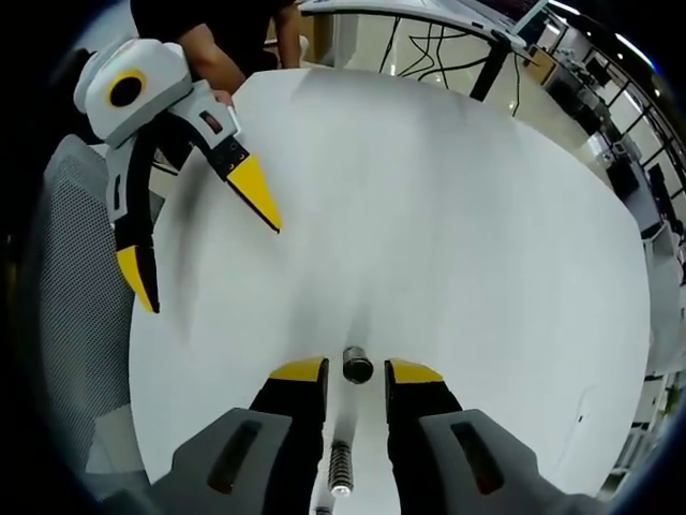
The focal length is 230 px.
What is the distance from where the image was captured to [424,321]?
168 millimetres

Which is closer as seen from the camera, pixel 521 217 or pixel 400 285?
pixel 400 285

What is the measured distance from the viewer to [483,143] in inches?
9.18

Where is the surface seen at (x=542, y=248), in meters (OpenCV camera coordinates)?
(0.222, -0.015, 0.194)

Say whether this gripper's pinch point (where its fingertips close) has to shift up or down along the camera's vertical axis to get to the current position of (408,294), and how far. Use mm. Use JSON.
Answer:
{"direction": "up", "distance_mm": 36}

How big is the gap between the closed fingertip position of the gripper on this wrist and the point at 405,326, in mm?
57

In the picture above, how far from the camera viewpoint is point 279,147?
0.211m

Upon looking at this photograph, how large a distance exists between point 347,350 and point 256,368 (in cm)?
7.4

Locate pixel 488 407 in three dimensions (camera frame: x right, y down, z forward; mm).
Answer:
(124, 131, 146)

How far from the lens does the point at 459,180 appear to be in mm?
210

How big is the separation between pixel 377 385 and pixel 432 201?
16.7 cm

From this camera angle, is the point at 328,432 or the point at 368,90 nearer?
the point at 328,432

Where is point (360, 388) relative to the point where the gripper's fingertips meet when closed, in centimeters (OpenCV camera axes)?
(0.3, 3.3, 2.6)

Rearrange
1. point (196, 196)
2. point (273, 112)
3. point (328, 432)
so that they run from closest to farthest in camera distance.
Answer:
point (328, 432) → point (196, 196) → point (273, 112)

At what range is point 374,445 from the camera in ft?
0.449

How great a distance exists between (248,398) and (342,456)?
85mm

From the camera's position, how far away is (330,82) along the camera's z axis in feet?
0.835

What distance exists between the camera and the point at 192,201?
190 millimetres

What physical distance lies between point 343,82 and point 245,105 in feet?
0.471

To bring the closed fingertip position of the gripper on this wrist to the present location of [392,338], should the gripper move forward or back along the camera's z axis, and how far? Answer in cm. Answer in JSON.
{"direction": "forward", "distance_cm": 3.8}

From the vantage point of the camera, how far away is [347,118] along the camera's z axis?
0.748ft

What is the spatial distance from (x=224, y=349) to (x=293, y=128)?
9.25 inches

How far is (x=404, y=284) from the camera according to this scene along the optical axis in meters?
0.176

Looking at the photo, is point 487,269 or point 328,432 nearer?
point 328,432

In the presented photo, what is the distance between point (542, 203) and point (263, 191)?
1.051 ft

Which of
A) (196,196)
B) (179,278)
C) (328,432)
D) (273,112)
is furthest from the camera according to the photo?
(273,112)

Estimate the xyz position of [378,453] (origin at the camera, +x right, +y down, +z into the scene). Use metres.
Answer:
(0.022, 0.155, 0.134)
